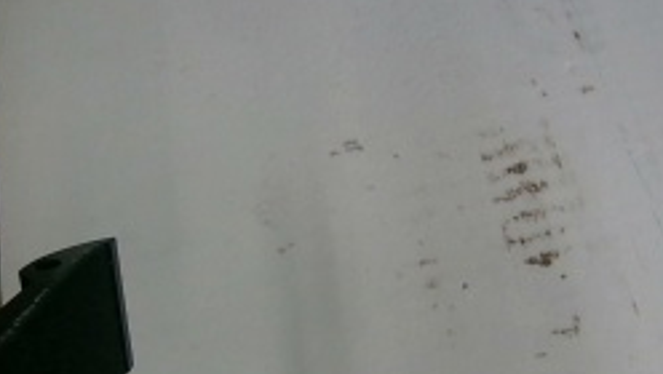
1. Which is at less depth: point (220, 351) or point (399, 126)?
Point (220, 351)
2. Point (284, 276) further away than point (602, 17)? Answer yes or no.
No
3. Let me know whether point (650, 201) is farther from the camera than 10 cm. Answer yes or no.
Yes
